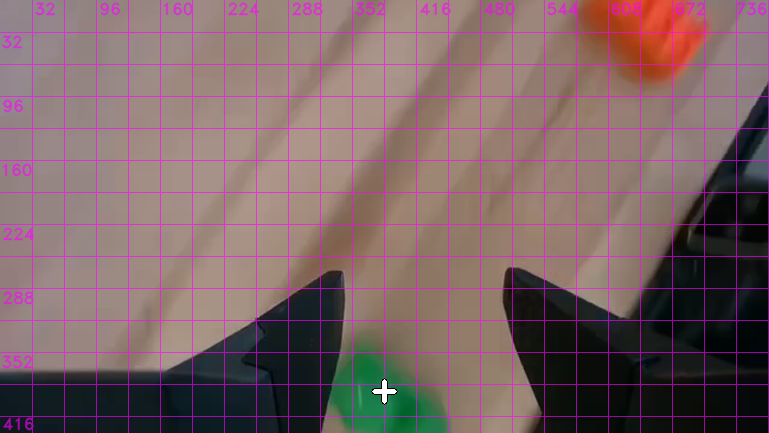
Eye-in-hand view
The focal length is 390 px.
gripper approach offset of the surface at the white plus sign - 47 mm
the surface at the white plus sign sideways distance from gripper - left: 12 mm
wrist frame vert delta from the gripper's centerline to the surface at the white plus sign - down: 82 mm
